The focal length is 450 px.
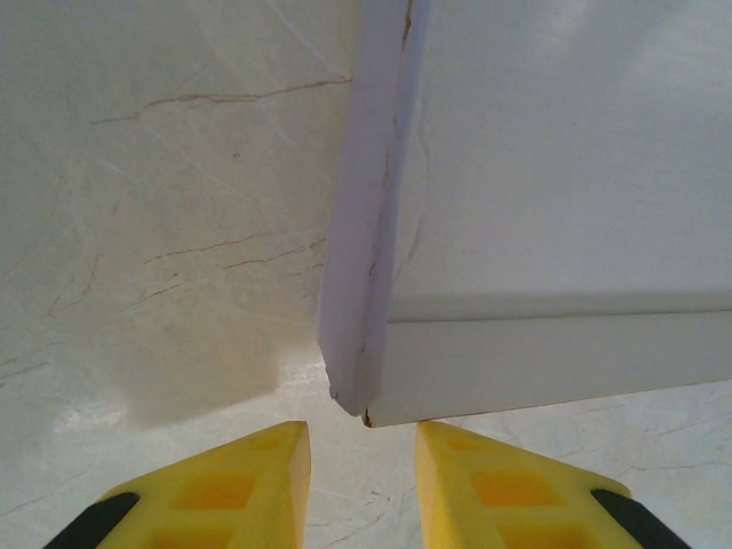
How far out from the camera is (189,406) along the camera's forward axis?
0.097 m

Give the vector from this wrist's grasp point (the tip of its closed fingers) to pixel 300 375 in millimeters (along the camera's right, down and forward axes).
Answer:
(-15, -12, 12)

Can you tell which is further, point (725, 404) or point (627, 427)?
point (725, 404)

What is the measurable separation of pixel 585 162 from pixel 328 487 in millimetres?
116

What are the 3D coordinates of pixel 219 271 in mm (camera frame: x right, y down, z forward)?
(-28, -1, 90)

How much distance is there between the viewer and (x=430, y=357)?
129 millimetres

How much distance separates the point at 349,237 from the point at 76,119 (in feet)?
0.182

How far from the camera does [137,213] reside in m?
0.081

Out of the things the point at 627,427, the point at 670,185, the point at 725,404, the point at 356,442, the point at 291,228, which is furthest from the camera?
the point at 725,404

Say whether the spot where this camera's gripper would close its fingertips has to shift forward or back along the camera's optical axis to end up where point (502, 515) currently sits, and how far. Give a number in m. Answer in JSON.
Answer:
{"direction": "back", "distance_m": 0.034}

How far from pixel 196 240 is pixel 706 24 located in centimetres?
14.6

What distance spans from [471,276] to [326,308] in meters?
0.046

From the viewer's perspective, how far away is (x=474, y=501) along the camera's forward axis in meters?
0.061

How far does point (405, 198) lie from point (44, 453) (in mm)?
95

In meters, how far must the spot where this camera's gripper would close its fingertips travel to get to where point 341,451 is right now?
0.027

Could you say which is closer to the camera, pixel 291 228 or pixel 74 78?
pixel 74 78

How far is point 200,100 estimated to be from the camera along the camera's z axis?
0.259 ft

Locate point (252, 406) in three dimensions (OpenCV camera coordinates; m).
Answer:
(-0.025, 0.030, 0.103)

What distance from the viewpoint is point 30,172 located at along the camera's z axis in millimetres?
73

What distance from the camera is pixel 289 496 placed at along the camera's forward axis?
0.234 feet

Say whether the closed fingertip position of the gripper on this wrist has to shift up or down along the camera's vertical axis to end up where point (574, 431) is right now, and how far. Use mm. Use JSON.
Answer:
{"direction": "down", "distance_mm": 19}

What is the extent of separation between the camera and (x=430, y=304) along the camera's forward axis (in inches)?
4.85

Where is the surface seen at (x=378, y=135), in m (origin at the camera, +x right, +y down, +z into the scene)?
(0.004, -0.031, 0.100)

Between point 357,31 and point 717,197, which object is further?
point 717,197

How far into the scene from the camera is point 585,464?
0.535 ft

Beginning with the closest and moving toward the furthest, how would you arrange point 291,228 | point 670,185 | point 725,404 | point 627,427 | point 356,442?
1. point 291,228
2. point 356,442
3. point 670,185
4. point 627,427
5. point 725,404

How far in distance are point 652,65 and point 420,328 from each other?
0.100 m
